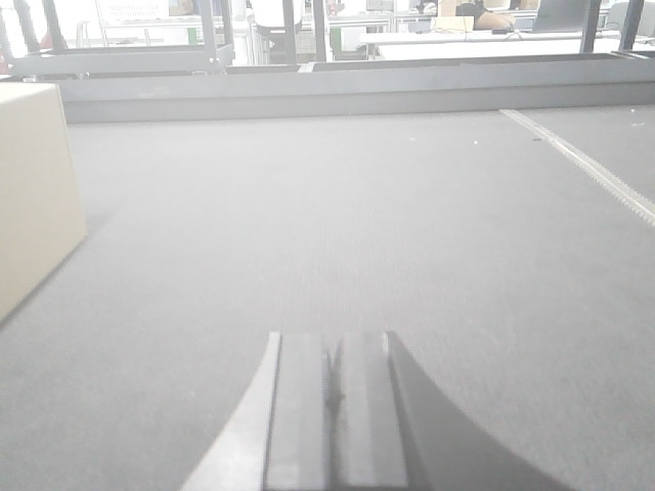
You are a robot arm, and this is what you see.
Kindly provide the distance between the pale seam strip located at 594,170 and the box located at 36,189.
608 mm.
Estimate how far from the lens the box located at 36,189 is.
419 mm.
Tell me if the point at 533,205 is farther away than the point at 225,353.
Yes.
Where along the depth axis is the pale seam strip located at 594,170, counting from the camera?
631 mm.
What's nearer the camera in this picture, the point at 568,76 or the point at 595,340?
The point at 595,340.
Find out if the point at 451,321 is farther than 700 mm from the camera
No.
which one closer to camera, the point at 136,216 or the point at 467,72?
The point at 136,216.
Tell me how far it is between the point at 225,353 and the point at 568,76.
823 mm.
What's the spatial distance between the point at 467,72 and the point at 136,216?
645 mm.
